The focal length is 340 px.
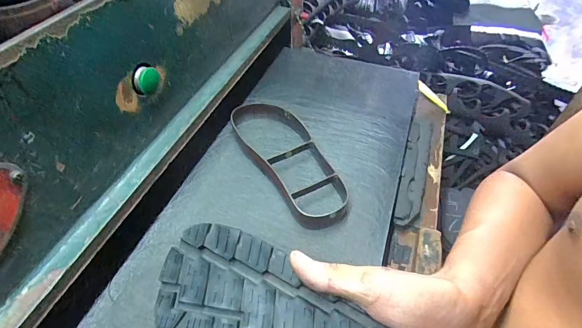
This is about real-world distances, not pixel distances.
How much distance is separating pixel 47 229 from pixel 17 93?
151 mm

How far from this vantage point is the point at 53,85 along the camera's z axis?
0.34 meters

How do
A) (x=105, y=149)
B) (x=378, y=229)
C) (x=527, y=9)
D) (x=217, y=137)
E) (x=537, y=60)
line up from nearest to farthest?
1. (x=105, y=149)
2. (x=378, y=229)
3. (x=217, y=137)
4. (x=537, y=60)
5. (x=527, y=9)

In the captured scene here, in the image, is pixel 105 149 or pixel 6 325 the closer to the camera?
pixel 6 325

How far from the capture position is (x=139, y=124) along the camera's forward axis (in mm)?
472

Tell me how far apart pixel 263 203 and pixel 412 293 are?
1.220 feet

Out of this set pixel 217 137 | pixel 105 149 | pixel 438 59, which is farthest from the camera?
pixel 438 59

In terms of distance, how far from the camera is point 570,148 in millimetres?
301

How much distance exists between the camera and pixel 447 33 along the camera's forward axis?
203.2 centimetres

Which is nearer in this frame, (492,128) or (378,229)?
(378,229)

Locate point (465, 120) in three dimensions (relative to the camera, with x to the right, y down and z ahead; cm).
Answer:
(71.8, -17.7, 138.8)

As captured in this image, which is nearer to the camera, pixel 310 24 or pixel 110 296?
pixel 110 296

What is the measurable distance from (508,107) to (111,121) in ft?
5.26

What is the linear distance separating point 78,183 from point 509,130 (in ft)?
5.16

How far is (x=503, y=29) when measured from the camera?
2.09 metres

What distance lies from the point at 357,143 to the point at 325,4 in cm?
140.8

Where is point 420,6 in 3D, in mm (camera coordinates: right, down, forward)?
(849, -1033, 2211)

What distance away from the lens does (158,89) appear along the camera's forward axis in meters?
0.49

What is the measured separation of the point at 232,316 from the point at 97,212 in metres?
0.28

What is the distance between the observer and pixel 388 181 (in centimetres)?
59.3

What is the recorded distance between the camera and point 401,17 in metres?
2.16

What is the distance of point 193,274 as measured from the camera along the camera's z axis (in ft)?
0.85

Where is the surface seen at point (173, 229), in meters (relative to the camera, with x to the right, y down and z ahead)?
(-0.181, 0.101, 0.520)
